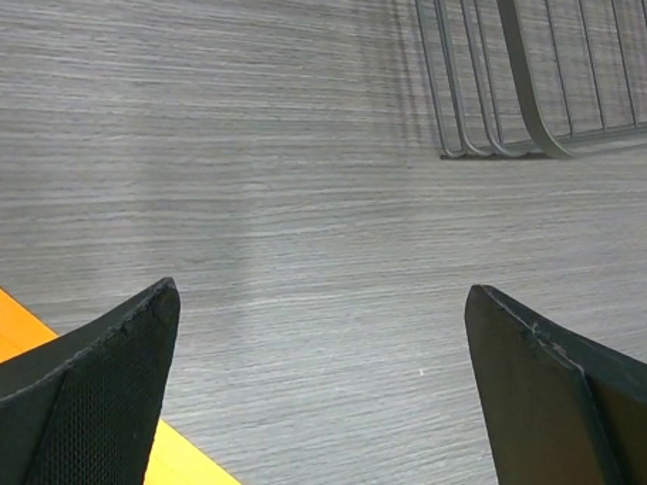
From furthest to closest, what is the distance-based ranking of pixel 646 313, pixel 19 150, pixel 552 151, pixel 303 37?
1. pixel 646 313
2. pixel 303 37
3. pixel 19 150
4. pixel 552 151

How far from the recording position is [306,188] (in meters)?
0.305

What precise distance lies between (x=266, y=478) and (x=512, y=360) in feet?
0.712

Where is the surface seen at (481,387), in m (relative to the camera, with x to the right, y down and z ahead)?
(0.039, 0.035, 0.136)

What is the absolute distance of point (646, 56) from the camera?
1.355 feet

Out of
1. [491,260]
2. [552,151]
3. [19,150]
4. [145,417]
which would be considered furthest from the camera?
[491,260]

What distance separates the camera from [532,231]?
366mm

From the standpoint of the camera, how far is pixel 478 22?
0.353m

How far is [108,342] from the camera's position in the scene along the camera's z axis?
4.07 inches

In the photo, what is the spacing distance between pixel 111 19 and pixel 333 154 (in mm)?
131

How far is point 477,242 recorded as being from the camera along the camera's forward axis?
0.348m

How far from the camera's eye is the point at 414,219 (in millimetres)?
331

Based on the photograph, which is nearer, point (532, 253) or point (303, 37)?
point (303, 37)

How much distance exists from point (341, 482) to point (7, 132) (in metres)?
0.244

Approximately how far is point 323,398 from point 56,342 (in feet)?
0.720

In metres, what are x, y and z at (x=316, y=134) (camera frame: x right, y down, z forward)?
(-0.004, -0.060, 0.308)

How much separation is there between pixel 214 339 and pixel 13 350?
89 millimetres

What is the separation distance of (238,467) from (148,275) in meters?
0.108

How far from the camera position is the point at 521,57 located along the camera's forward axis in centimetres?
22.4

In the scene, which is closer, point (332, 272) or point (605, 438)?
point (605, 438)

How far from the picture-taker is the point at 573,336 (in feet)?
0.340

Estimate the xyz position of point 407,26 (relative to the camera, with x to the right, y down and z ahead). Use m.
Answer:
(0.051, -0.131, 0.333)

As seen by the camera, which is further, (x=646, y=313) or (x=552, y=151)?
(x=646, y=313)
